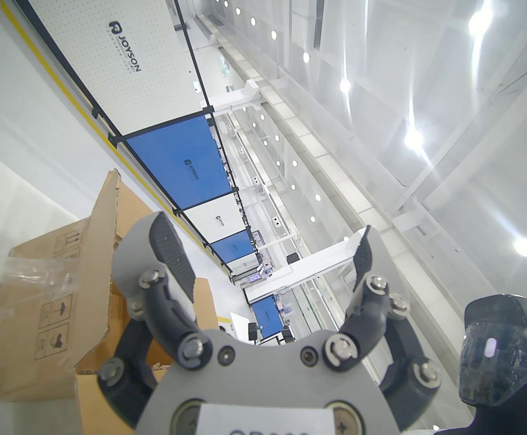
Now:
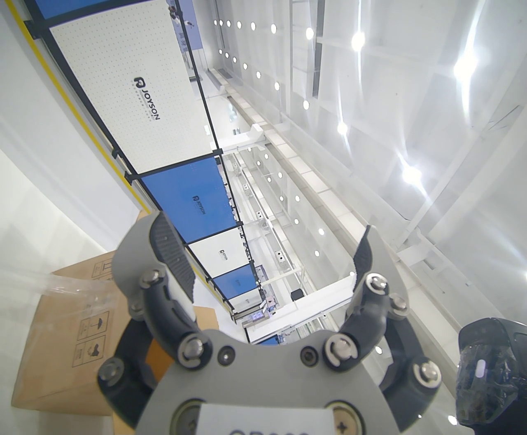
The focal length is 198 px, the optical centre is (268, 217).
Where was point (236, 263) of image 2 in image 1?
[232, 229]
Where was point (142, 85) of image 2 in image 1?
[119, 30]
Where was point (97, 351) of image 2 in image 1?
[60, 342]
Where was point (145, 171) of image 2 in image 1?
[130, 132]
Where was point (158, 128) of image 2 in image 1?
[140, 82]
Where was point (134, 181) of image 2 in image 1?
[119, 144]
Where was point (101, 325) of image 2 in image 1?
[64, 311]
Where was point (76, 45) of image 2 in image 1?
out of view
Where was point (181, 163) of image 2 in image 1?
[168, 123]
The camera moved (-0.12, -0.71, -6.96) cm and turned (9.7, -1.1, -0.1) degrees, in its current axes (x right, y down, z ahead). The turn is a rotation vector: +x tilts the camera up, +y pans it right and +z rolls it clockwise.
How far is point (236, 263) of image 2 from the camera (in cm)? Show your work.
Same point in image 1: (232, 229)
Lens distortion: small
Without the rotation = (232, 229) rotated by (-9.7, 1.1, 0.1) degrees = (235, 263)
Shift in x = 235 - 236 = -1 px, too small to triangulate
Depth: about 436.8 cm
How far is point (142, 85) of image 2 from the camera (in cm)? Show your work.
Same point in image 1: (119, 30)
Lens distortion: too large to triangulate
Depth: about 179.1 cm
